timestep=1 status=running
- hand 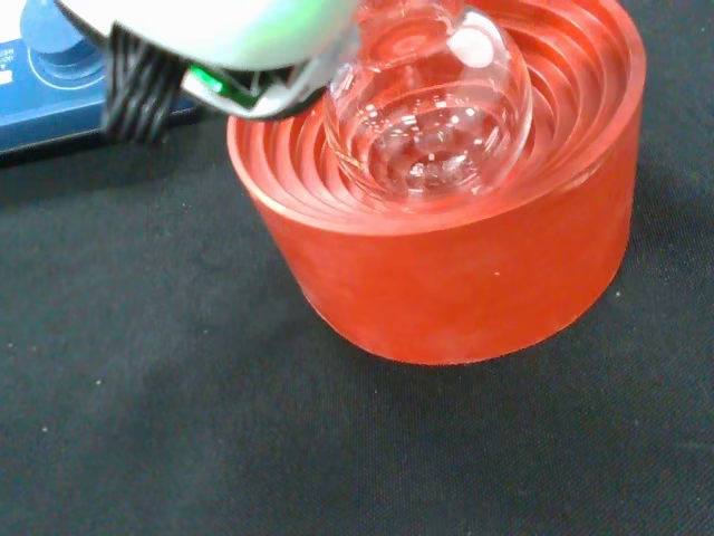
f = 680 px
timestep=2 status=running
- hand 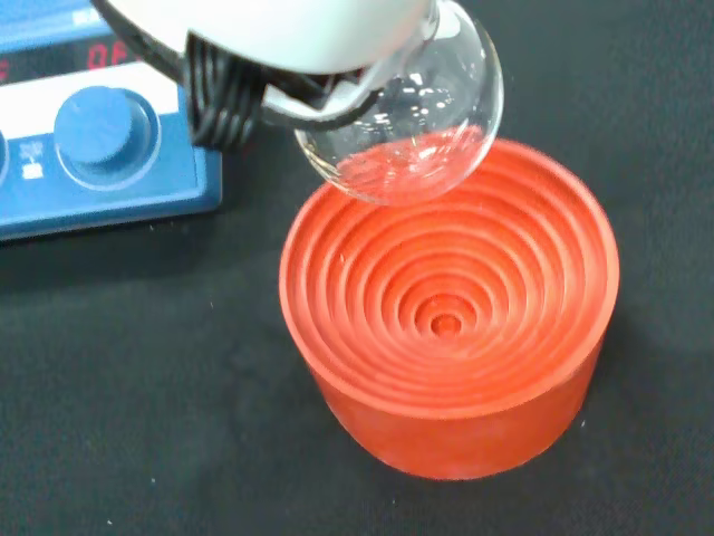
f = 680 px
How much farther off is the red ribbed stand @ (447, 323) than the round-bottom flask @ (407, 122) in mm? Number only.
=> 62
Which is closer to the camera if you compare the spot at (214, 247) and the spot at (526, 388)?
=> spot at (526, 388)
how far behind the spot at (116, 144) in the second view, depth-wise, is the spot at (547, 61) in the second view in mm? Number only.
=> 50
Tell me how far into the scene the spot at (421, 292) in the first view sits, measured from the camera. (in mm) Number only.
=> 143
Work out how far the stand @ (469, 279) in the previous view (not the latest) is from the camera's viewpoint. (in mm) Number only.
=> 139
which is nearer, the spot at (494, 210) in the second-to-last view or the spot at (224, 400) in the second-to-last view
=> spot at (494, 210) in the second-to-last view
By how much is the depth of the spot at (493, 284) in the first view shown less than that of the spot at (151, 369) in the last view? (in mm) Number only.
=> 103
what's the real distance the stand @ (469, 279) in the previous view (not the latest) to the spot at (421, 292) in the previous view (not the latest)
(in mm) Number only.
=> 10
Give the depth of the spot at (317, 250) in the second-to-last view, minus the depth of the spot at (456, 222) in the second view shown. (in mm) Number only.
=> -74
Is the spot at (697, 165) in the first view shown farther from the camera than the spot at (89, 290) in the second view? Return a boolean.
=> false
